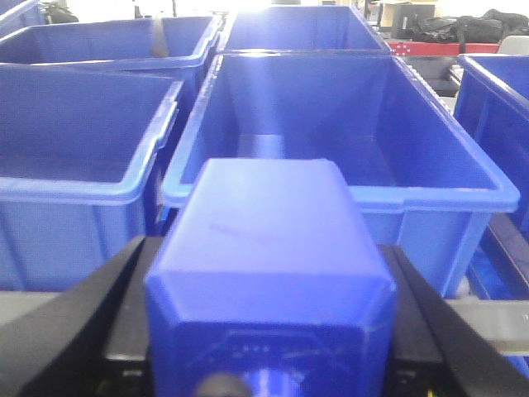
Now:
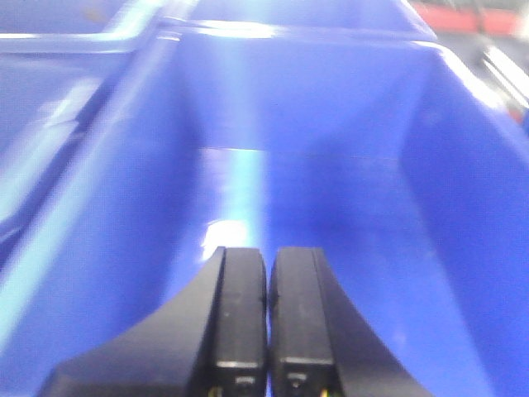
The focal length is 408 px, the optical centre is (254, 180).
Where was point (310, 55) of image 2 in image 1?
[309, 66]
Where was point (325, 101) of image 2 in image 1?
[321, 97]
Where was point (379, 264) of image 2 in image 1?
hidden
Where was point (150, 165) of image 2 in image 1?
[216, 130]
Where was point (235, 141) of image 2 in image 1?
[261, 130]
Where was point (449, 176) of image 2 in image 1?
[401, 134]
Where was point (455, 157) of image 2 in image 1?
[404, 121]
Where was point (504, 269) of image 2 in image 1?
[427, 172]
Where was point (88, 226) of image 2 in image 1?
[200, 142]
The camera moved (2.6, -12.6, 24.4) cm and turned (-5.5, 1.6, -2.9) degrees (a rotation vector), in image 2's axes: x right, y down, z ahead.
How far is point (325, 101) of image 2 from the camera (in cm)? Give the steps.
Match in image 1: (321, 97)
Lens distortion: small
Without the rotation = (321, 97) rotated by (5.5, -1.6, 2.9) degrees = (316, 59)
Shift in y = 59 - 101 = -42 px
Pixels from centre = 59 - 180 = -121 px
Depth = (focal length * move down - pixels from centre * move ahead) / shift = (408 * (-12.6) - (-121) * 24.4) / (-42) = (-5140.8 - (-2952.4)) / (-42) = -2188.4 / (-42) = 52.1 cm
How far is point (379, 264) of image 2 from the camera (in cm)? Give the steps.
Match in image 1: hidden, so can't triangulate
Depth: about 42.8 cm
